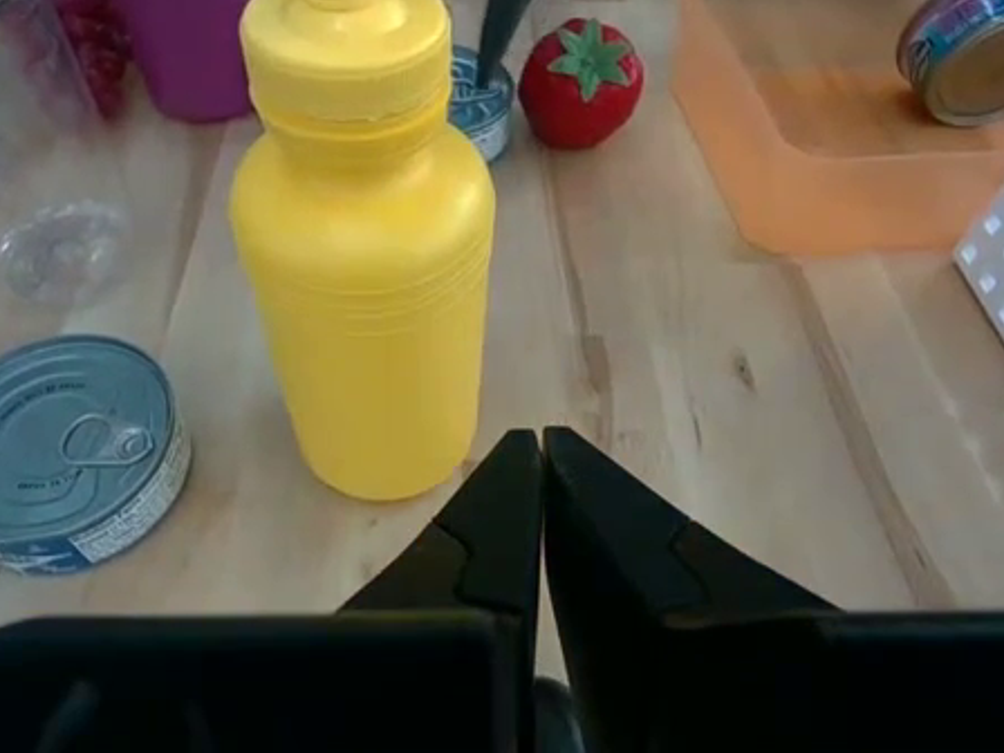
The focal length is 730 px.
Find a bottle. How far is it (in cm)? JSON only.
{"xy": [359, 261], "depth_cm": 18.4}
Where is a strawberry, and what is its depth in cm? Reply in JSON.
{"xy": [581, 81], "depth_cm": 37.7}
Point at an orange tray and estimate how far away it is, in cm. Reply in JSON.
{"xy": [825, 101], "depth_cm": 46.2}
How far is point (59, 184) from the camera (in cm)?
29.4
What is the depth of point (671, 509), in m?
0.077
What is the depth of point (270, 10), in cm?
16.0
